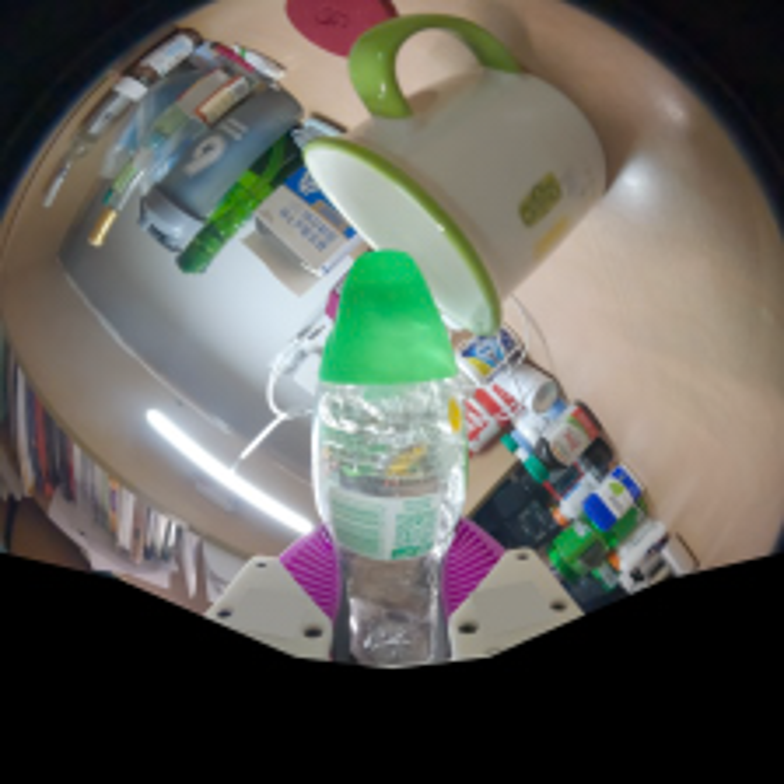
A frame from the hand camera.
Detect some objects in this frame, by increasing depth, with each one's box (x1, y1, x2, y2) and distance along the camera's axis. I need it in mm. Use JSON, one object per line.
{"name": "small cardboard box", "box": [256, 168, 364, 276], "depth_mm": 297}
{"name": "small plastic bottle", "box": [584, 466, 644, 532], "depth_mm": 311}
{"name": "small plastic bottle", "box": [536, 402, 602, 469], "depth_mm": 332}
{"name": "small plastic bottle", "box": [550, 508, 644, 581], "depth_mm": 349}

